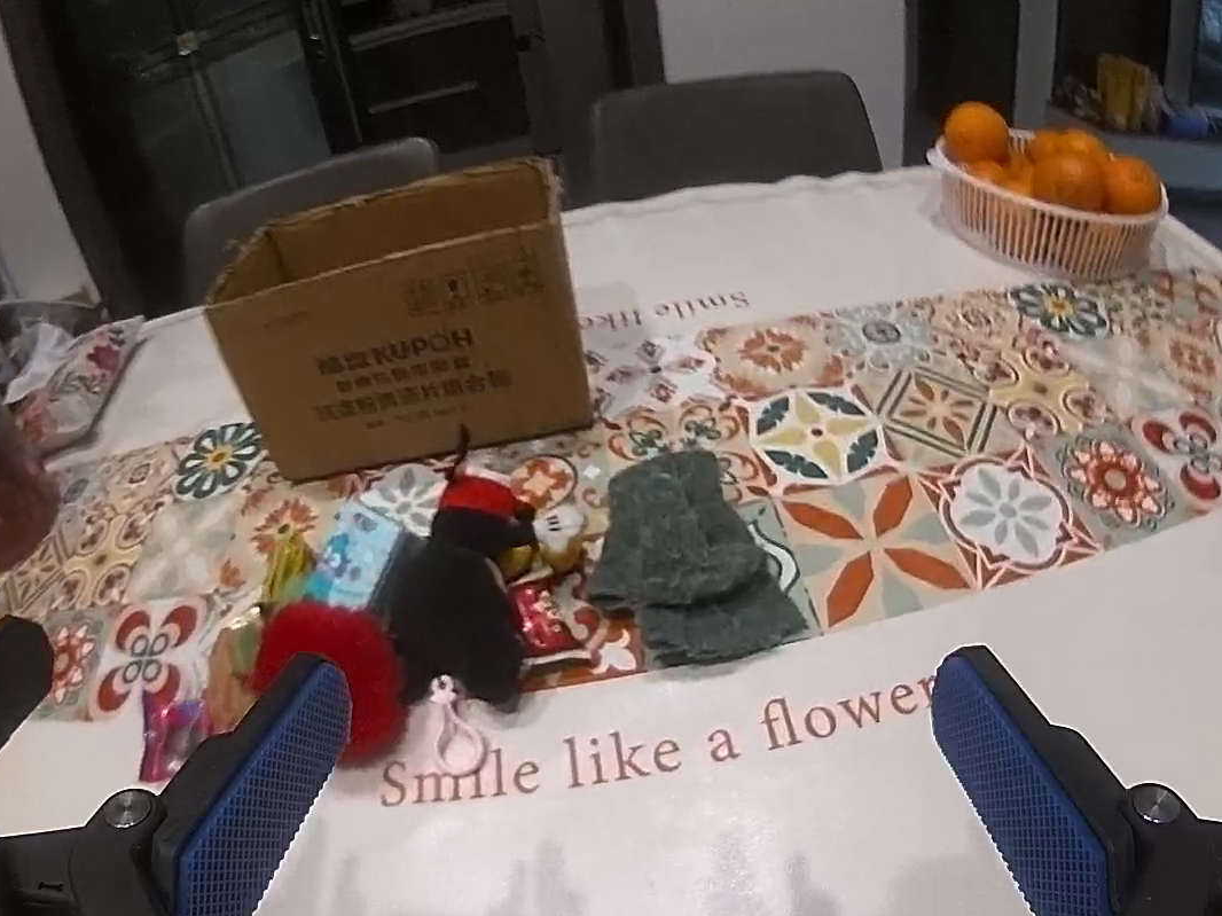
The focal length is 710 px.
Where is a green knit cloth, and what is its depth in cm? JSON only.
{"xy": [682, 563], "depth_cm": 33.5}
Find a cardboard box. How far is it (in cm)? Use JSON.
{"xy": [376, 326], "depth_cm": 40.2}
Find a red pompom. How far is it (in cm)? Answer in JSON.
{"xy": [344, 635], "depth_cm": 30.1}
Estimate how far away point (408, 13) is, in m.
2.949
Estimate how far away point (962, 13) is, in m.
2.444
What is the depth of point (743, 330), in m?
0.551
